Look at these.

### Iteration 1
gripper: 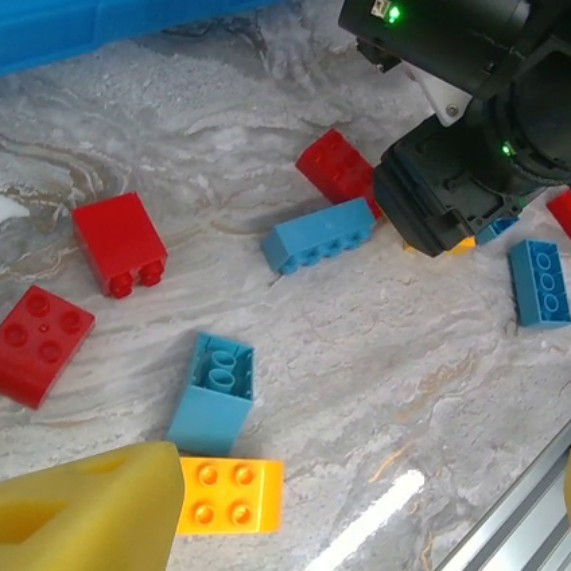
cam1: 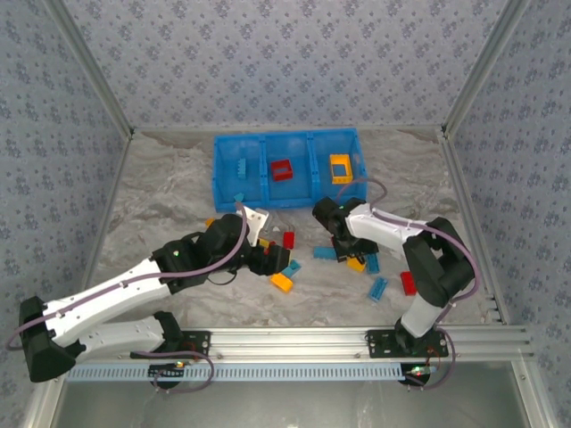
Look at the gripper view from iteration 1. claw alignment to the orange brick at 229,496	2.5 inches to the left; 4.7 inches down

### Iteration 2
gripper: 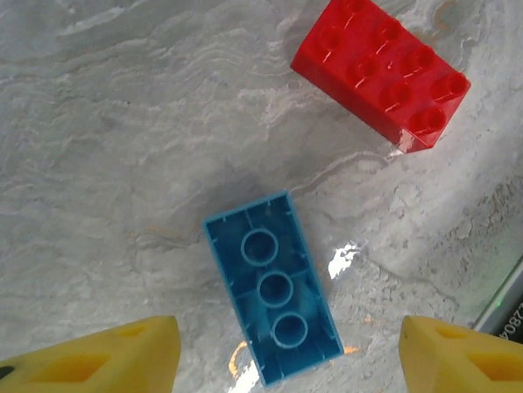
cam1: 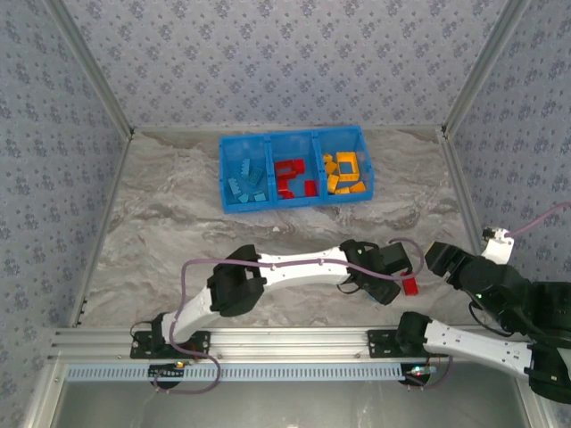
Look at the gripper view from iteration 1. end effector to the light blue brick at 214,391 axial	5.1 inches
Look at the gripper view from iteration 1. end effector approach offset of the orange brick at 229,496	3.9 inches
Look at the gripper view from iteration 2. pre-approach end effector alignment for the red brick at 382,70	1.3 inches to the right; 2.4 inches up
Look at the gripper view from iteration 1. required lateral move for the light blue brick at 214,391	Left
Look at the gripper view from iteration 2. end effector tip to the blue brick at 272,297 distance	1.2 inches
